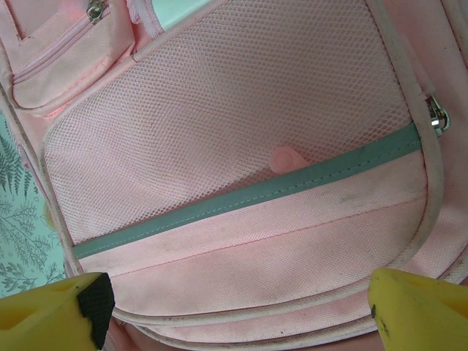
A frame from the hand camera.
[request] If the gripper needs to reach the metal zip slider at x=439, y=116, does it go right or left from the camera's viewpoint?
[reply] Right
[request] Is more or less of the metal zip slider at x=439, y=116 found on the photo's left half than on its right half?
[reply] Less
